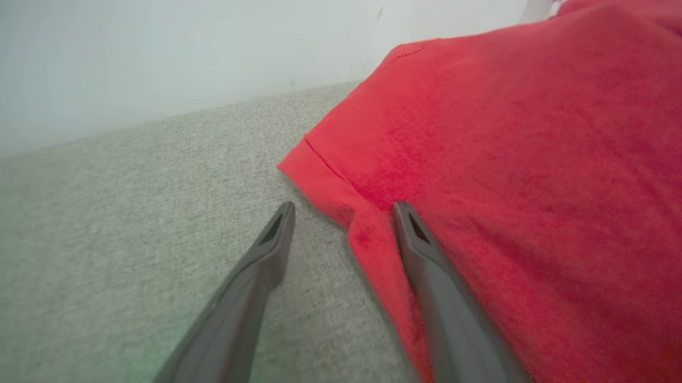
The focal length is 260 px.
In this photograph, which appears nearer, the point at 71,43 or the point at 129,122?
the point at 71,43

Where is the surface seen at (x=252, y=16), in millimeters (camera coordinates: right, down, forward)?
(-86, -179, 240)

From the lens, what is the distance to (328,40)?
11.22 inches

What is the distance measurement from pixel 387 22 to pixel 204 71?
211 millimetres

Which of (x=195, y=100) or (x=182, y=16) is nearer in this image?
(x=182, y=16)

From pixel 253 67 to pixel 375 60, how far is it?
0.150 metres

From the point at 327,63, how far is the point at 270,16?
80mm

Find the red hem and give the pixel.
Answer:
(321, 182)

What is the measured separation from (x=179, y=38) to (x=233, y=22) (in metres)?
0.051

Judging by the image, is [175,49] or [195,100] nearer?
[175,49]

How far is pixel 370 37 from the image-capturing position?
0.987 ft

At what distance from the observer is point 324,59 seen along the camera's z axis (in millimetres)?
298

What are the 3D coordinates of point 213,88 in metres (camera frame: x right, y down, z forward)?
(-0.137, -0.124, 0.272)

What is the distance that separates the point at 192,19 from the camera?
224mm

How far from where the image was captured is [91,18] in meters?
0.195

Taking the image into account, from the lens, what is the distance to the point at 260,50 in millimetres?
264

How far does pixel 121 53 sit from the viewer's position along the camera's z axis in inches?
8.69

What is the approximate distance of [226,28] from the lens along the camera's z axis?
0.784ft
